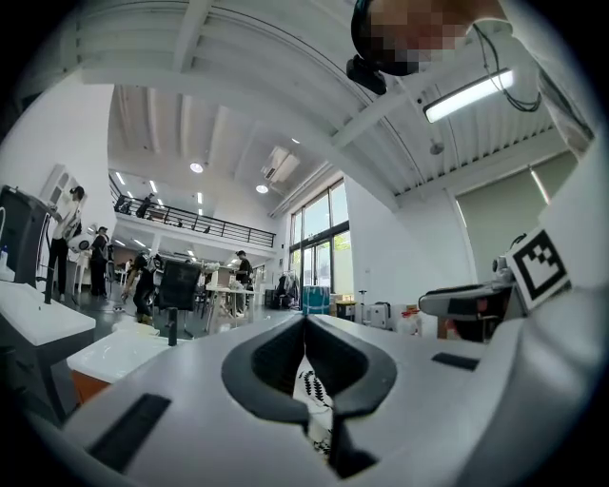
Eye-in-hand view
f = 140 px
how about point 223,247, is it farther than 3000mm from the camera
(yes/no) Yes.
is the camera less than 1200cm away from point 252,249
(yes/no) Yes.
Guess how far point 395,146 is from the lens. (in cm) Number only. 167.0
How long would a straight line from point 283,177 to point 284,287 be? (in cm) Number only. 465.6
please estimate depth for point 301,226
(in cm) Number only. 652.3
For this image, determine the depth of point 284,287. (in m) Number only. 5.601
